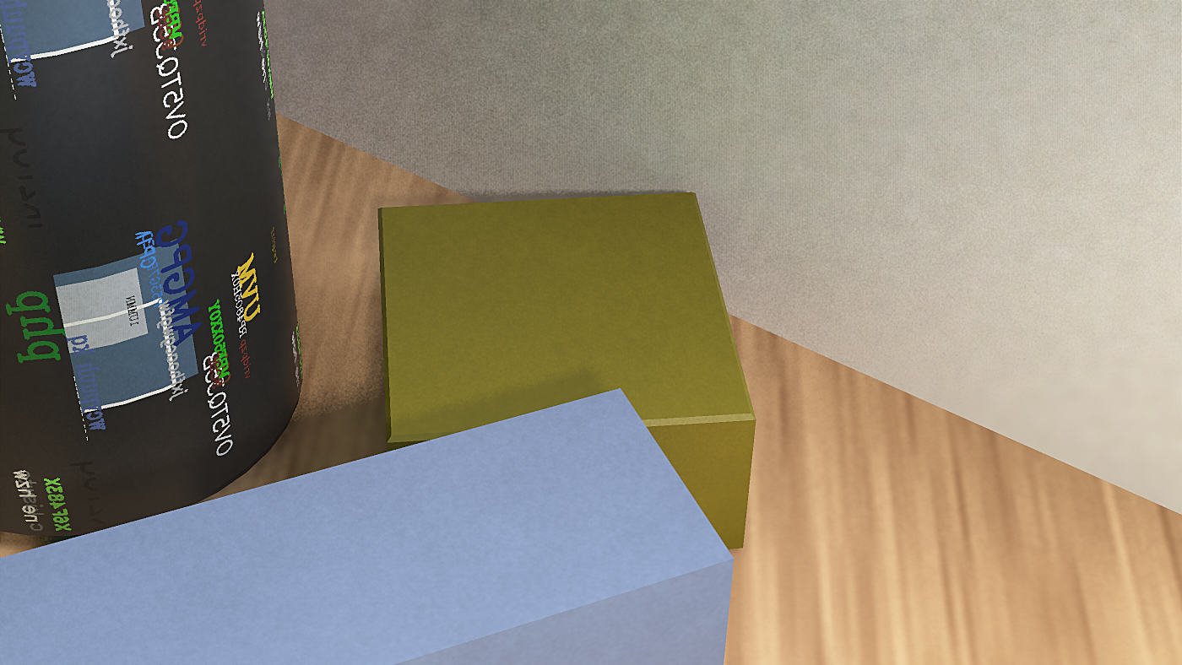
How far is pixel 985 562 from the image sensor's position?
0.276 meters

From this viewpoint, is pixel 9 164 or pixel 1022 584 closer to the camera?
pixel 9 164

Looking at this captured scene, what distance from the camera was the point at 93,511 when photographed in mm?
269

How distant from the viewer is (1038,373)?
0.942 ft

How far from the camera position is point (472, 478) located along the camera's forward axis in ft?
0.743

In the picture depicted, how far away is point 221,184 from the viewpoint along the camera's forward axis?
0.251 meters

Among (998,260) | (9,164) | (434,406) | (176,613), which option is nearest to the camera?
(176,613)

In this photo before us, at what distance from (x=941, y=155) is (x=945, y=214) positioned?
10 mm

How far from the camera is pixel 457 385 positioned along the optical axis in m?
0.264

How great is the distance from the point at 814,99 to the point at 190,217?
9.7 centimetres

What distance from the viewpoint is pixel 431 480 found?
0.226 metres

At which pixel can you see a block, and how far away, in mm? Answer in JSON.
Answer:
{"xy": [567, 327], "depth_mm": 274}

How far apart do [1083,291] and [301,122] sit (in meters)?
0.161

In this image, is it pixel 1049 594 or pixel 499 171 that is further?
pixel 499 171

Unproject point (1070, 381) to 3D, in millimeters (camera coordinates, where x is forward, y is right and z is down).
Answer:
(284, 74, 7)

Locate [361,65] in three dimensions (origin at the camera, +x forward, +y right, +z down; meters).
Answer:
(0.344, -0.043, -0.050)

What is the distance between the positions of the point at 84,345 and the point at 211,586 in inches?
2.10

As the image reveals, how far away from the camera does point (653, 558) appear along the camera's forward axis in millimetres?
217
